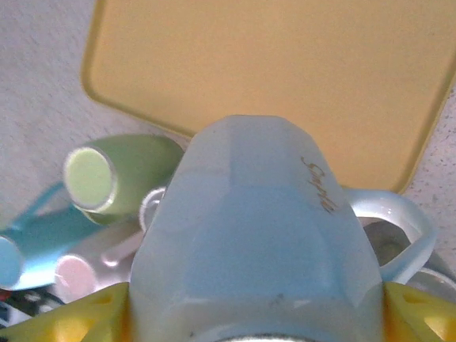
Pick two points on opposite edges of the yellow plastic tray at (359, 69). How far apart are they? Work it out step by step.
Actual span ≈ 38.0 cm
Edges: (88, 93), (447, 93)
Apparent span = 447 - 88 = 359 px
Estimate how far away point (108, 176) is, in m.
0.26
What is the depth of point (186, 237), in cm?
7.9
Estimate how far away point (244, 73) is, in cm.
31.6
